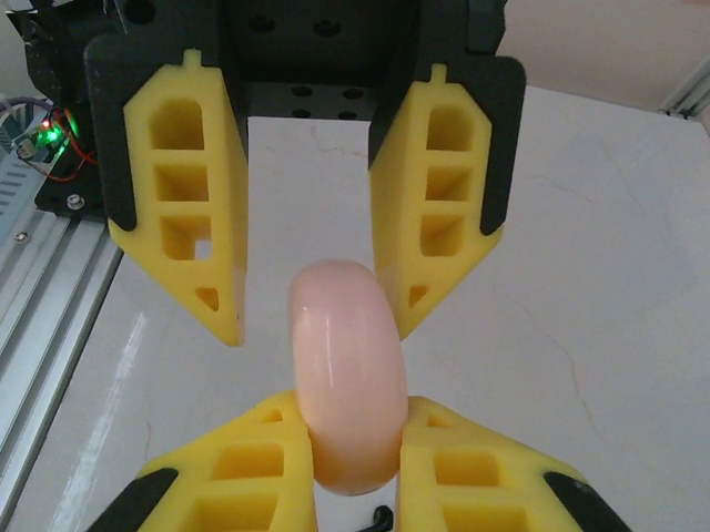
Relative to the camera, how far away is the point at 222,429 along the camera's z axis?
7.4cm

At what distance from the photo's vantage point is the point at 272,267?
0.39 m

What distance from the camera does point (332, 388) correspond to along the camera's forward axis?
7.3 centimetres

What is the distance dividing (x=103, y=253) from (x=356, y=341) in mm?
366

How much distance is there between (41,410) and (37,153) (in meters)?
0.24

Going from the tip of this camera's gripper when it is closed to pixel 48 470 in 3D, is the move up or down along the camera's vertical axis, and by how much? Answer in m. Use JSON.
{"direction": "down", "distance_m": 0.103}

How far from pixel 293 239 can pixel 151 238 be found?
12.65 inches

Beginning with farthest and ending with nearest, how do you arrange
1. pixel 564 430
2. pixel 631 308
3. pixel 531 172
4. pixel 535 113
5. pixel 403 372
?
pixel 535 113 → pixel 531 172 → pixel 631 308 → pixel 564 430 → pixel 403 372

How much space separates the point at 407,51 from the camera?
0.10 meters

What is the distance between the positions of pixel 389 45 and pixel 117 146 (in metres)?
0.07

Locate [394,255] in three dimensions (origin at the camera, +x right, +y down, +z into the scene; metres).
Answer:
(0.010, -0.002, 0.104)

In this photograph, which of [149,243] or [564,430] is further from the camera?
[564,430]

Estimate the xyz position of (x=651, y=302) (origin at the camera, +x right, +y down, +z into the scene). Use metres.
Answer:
(0.315, 0.040, 0.451)

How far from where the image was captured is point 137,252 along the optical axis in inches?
3.62

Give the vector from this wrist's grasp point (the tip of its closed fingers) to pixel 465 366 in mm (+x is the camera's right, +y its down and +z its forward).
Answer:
(97, 54, 283)

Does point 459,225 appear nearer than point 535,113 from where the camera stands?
Yes

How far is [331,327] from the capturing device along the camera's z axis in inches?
3.06

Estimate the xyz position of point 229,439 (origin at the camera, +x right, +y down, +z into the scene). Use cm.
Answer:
(-2.0, 2.9, 7.1)

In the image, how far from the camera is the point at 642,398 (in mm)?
390

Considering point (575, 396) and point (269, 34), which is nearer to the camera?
point (269, 34)

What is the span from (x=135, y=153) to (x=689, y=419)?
0.49 meters

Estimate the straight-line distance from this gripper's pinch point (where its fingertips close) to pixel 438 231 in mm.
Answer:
49

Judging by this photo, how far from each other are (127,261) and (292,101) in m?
0.30

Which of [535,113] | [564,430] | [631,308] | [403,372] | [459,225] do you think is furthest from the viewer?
[535,113]

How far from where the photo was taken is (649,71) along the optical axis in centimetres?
66.8

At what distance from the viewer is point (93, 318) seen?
346mm

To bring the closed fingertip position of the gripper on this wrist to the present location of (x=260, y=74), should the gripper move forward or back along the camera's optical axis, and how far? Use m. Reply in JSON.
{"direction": "forward", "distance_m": 0.027}
